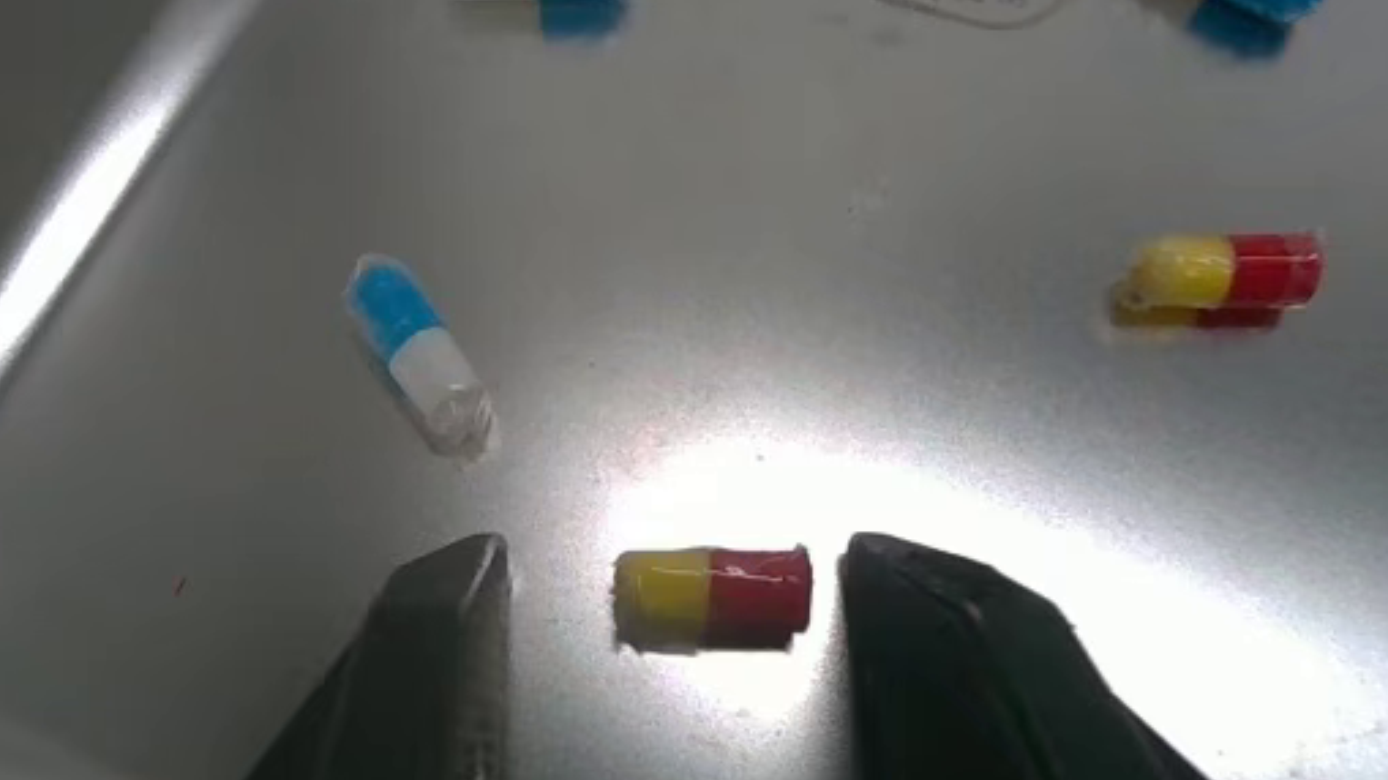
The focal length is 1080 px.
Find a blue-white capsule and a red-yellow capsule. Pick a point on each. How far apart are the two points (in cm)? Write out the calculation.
Blue-white capsule: pixel (415, 350), depth ≈ 10.8 cm
Red-yellow capsule: pixel (715, 593), depth ≈ 9.8 cm
Gap across the image ≈ 3.7 cm
Depth gap = 10.8 − 9.8 = 1.0 cm
Straight-line distance = √(gap across the image² + depth gap²) = √(3.7² + 1.0²) = 3.8 cm
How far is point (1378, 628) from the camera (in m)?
0.099
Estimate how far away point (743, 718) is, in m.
0.100
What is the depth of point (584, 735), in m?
0.100
